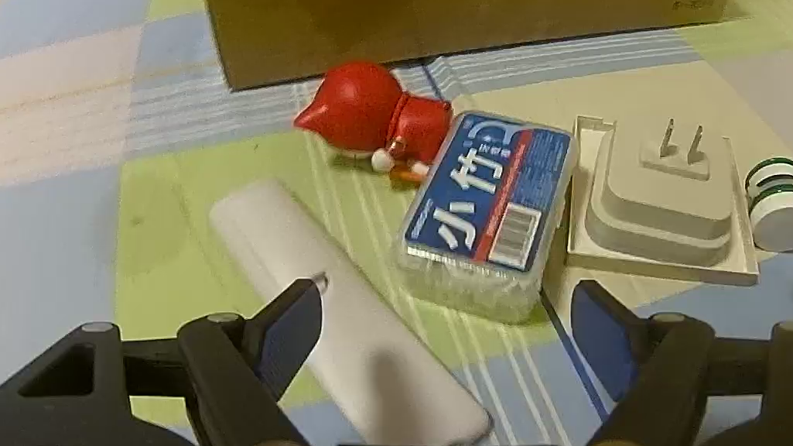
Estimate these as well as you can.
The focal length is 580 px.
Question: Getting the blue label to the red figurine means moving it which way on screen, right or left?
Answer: left

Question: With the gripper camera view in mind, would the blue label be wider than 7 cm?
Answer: No.

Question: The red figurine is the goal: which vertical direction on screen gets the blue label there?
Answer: up

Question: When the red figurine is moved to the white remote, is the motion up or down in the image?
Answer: down

